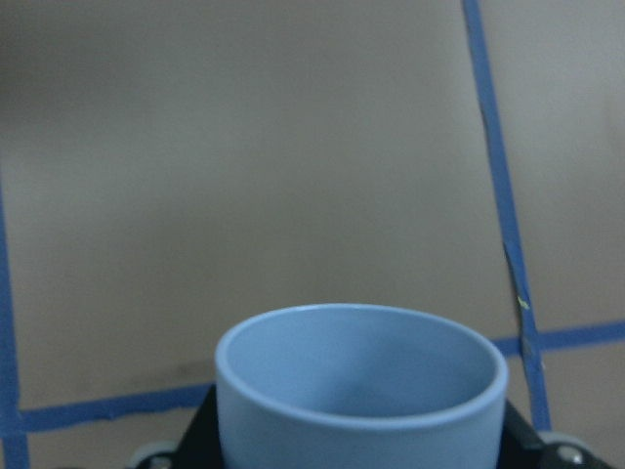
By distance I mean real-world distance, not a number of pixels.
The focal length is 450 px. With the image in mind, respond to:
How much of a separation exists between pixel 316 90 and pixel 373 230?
0.073m

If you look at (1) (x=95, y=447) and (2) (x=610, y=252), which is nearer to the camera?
(1) (x=95, y=447)

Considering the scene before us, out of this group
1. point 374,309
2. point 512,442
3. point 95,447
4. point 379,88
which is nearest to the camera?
point 512,442

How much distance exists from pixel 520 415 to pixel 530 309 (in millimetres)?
119

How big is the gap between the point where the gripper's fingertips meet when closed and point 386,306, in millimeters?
67

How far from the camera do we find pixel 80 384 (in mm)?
191

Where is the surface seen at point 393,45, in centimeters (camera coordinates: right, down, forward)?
(4.0, -9.6, 22.8)

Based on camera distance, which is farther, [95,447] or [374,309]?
[95,447]

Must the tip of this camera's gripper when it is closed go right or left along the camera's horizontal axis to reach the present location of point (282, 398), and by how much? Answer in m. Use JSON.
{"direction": "left", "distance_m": 0.021}

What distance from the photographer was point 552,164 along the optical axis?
24.0 cm

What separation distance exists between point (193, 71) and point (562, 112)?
0.193 m

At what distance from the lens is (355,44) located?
225 millimetres

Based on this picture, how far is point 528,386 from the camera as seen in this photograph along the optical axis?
0.226m

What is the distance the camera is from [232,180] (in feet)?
0.688

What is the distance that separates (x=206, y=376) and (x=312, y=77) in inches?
5.82

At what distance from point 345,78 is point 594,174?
0.144 meters

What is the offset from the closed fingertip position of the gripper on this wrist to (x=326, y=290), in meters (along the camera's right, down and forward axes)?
(-0.006, -0.032, 0.051)

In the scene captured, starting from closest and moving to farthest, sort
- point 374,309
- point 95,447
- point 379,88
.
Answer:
point 374,309, point 95,447, point 379,88

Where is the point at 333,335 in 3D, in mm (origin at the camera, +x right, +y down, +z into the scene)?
(6, 29, 130)

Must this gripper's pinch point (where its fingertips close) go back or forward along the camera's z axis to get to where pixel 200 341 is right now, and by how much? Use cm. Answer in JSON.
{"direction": "forward", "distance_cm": 4.1}

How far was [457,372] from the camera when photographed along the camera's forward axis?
0.132m

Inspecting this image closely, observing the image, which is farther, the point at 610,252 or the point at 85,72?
the point at 610,252

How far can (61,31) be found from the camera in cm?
20.3

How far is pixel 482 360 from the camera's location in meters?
0.129

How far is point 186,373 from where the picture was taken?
0.652 ft

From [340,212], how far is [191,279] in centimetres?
7.5

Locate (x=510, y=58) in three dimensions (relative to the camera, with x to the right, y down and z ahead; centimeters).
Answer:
(10.5, -9.5, 24.1)
